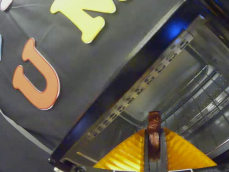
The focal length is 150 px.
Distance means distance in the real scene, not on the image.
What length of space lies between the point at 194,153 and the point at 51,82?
2.045ft

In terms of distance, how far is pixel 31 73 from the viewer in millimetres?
626

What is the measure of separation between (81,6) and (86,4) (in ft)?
0.076

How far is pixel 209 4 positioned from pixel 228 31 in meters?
0.026

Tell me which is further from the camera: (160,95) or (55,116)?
(55,116)

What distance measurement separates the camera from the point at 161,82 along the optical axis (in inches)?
12.89

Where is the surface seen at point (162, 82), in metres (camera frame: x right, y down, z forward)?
(0.109, -0.010, 0.327)

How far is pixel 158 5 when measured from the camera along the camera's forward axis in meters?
0.406

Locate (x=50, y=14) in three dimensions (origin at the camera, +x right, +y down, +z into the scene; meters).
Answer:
(-0.307, -0.330, 0.530)

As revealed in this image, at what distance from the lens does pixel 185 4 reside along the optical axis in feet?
0.237

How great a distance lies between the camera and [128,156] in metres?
0.094

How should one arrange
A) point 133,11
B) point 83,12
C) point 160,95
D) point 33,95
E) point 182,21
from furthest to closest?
point 33,95 > point 83,12 > point 133,11 > point 160,95 > point 182,21

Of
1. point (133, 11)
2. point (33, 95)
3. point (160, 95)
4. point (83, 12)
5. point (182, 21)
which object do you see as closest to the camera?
point (182, 21)

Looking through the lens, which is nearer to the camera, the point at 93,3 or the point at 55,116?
the point at 93,3

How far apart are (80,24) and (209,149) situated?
0.567m

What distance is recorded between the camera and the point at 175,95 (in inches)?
12.61

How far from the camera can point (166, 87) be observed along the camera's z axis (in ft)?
1.075

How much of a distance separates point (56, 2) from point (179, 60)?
0.574 metres

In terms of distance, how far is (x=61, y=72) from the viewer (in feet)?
1.906

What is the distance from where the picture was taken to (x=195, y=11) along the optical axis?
2.87 inches

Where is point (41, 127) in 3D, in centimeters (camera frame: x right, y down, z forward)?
(-41.3, 26.1, 70.8)

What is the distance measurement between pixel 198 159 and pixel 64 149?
15.3 cm

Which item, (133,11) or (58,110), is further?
(58,110)
